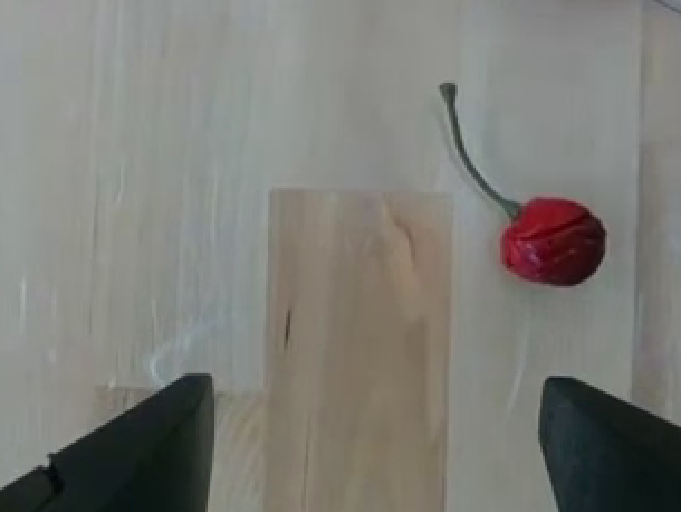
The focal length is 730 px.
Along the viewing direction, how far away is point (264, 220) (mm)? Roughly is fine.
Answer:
about 173 mm
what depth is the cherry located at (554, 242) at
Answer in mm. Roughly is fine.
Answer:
about 159 mm
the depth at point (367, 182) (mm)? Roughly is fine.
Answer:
about 173 mm
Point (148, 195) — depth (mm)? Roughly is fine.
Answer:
about 172 mm
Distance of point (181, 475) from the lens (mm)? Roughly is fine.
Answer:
about 86 mm
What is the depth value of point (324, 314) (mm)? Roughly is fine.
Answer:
about 172 mm
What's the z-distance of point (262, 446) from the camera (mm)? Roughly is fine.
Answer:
about 171 mm
